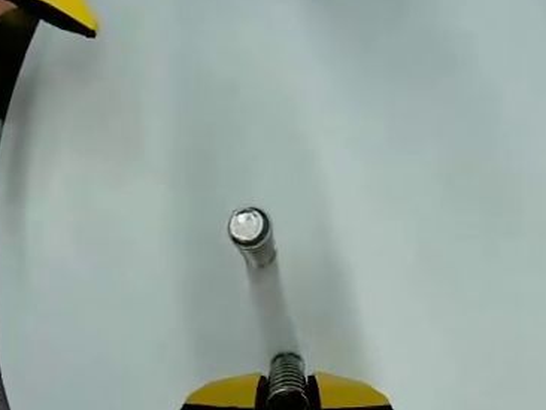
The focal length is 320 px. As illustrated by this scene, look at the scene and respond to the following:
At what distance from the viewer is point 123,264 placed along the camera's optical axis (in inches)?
6.38

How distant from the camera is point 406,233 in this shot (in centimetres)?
16.2

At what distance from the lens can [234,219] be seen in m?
0.109

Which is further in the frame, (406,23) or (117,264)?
(406,23)

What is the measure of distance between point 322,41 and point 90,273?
0.221 metres

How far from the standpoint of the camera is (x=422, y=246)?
160 mm

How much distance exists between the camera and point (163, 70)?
0.675 feet

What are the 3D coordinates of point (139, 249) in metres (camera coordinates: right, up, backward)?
(-0.075, -0.024, -0.165)

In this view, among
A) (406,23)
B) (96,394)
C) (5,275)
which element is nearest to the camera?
(96,394)

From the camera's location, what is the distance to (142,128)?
0.190 meters

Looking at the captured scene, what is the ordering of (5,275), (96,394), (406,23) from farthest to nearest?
(406,23), (5,275), (96,394)

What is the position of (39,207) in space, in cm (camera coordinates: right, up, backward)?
(-16.2, 0.3, -17.6)

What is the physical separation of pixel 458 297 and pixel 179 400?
0.163m

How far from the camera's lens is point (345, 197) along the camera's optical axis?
0.170 m

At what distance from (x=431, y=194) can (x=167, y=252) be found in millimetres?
154

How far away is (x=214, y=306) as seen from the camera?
154 millimetres

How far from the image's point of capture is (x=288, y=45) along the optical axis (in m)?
0.208

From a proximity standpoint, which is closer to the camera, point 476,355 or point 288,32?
point 476,355

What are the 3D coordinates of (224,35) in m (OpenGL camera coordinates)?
(-0.037, 0.131, -0.215)

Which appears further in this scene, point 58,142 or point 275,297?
point 58,142

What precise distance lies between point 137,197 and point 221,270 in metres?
0.067

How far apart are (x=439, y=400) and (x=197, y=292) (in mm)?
147

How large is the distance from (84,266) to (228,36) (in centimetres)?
18.8
